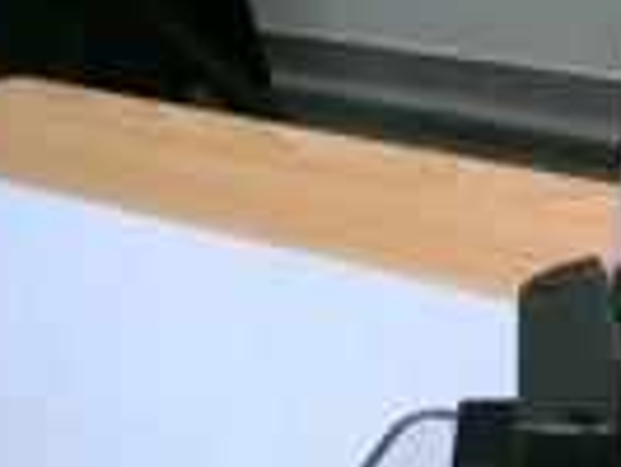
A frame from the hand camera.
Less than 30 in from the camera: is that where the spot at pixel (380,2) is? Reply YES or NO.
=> NO
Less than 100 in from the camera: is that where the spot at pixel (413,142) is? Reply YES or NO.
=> YES
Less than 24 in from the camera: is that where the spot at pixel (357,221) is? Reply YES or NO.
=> YES
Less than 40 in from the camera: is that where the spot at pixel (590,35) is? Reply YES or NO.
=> NO
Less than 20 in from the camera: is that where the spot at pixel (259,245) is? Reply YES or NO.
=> YES
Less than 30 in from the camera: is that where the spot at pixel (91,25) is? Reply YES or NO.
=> NO
